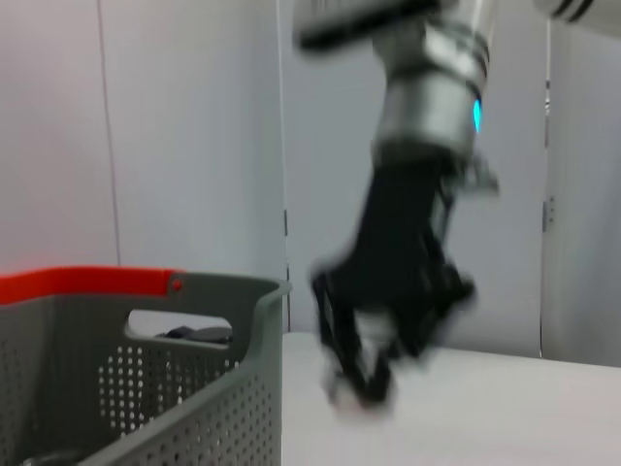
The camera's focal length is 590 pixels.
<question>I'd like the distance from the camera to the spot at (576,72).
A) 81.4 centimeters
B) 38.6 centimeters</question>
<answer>A</answer>
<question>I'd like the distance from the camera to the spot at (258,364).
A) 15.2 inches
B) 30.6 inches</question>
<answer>A</answer>
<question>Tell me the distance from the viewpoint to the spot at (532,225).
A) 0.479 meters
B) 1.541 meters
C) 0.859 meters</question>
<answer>C</answer>
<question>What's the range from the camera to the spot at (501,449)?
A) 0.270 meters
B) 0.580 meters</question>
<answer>B</answer>
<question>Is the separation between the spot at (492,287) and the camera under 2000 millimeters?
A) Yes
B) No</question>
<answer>A</answer>
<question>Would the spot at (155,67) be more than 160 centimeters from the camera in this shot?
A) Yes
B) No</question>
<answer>B</answer>
